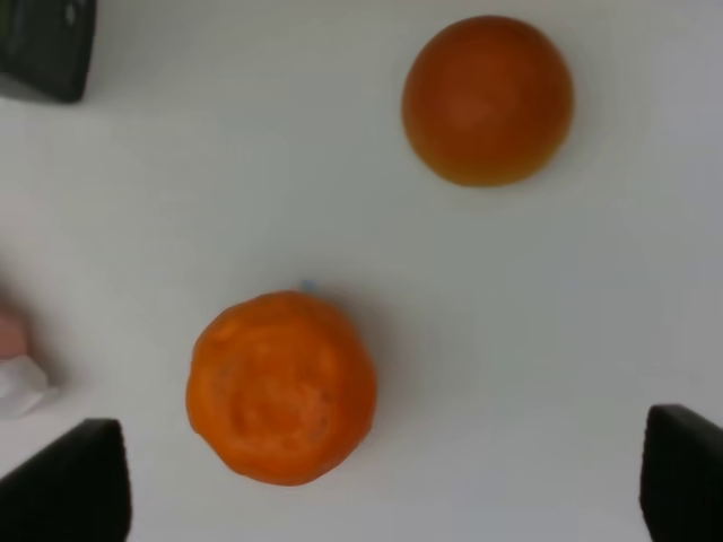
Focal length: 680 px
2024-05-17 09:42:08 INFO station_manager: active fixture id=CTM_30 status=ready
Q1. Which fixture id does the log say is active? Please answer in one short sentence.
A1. The active fixture id is CTM_30.

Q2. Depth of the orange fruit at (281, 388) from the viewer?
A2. around 0.249 m

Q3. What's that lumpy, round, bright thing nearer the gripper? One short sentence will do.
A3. It looks like an orange fruit, perhaps a mandarin or a toy one.

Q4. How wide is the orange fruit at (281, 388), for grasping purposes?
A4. around 0.071 m

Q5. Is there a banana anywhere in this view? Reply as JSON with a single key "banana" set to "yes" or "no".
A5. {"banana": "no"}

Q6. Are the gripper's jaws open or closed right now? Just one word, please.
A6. Open

